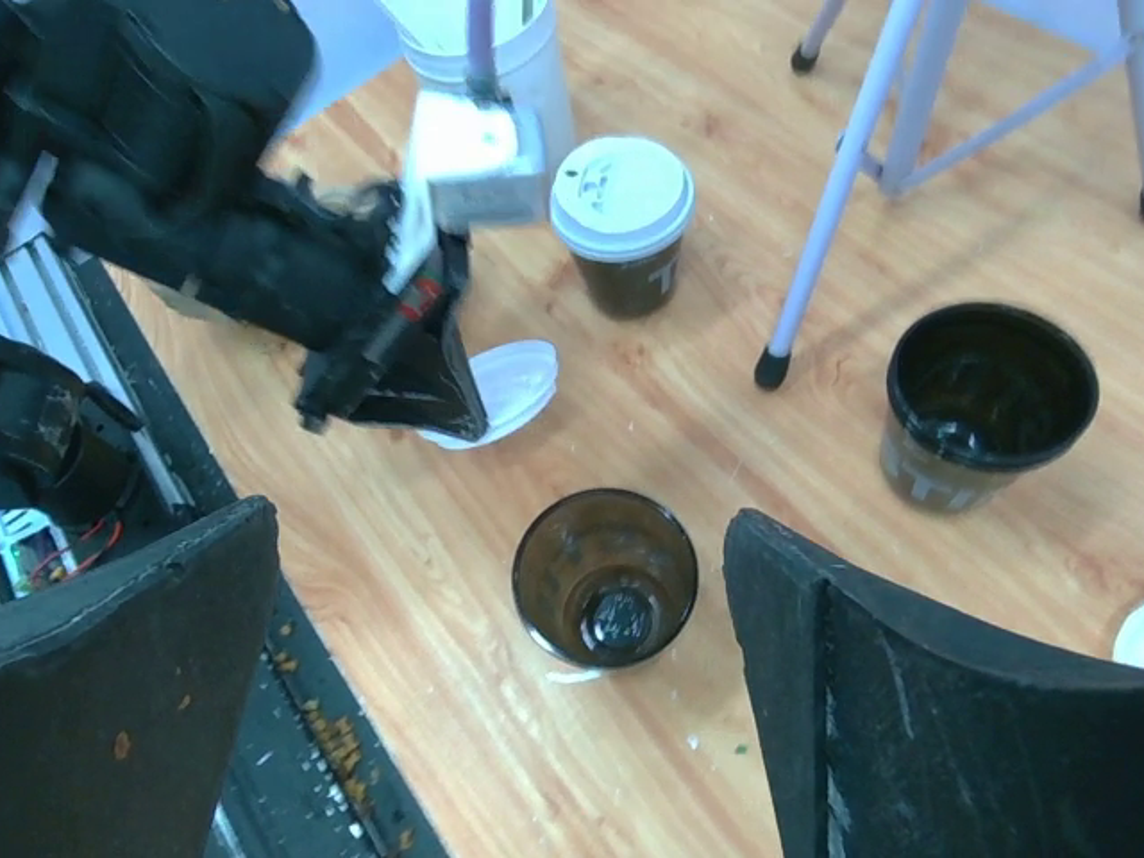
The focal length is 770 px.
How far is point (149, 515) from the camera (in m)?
0.54
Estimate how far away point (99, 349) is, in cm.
63.2
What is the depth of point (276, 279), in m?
0.29
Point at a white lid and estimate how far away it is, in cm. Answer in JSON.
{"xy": [624, 186], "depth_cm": 46.7}
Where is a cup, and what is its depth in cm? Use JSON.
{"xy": [992, 392], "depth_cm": 41.2}
